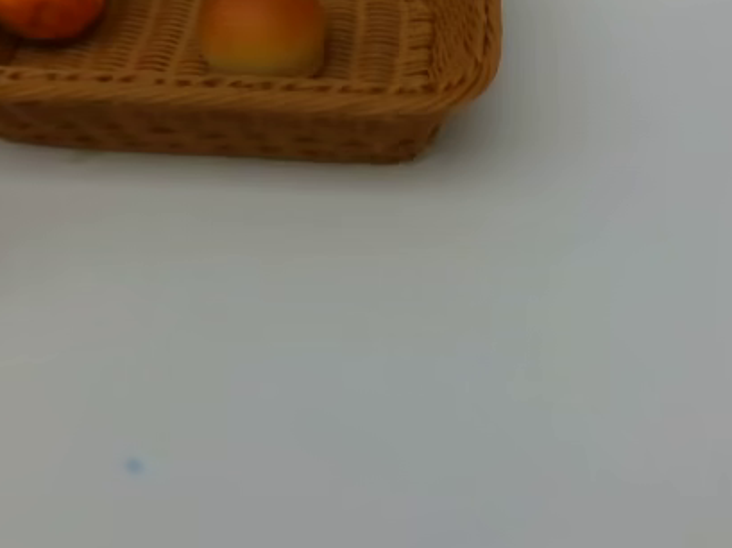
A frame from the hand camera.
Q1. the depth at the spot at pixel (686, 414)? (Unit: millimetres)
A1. The spot at pixel (686, 414) appears at a camera distance of 443mm.

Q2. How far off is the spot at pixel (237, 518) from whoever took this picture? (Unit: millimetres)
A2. The distance from the camera to the spot at pixel (237, 518) comes out to 413mm.

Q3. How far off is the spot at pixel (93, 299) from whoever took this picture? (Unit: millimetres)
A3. From where the picture was taken, the spot at pixel (93, 299) is about 488mm away.

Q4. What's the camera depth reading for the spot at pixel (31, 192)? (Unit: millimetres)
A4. The spot at pixel (31, 192) lies at roughly 536mm from the camera.

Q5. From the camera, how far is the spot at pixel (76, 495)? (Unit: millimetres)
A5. The depth of the spot at pixel (76, 495) is 421mm.

